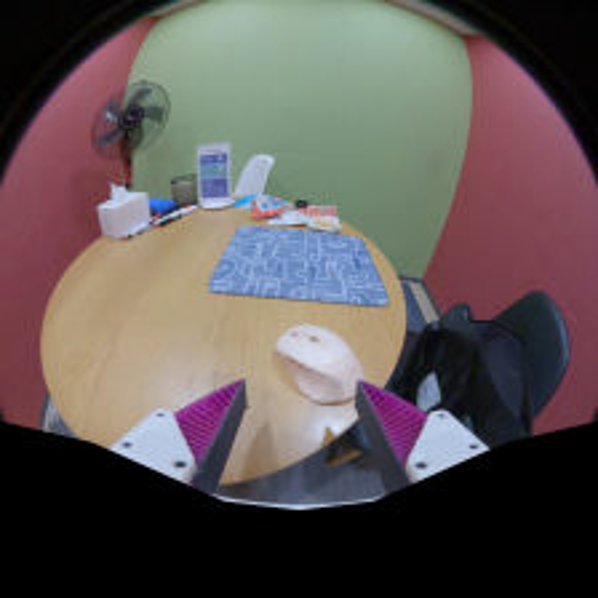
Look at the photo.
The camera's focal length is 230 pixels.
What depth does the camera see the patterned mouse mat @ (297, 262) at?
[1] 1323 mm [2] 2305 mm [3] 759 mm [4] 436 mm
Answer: 4
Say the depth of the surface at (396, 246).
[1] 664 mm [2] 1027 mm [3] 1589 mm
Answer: 3
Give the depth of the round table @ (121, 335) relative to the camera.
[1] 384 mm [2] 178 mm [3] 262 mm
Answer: 3
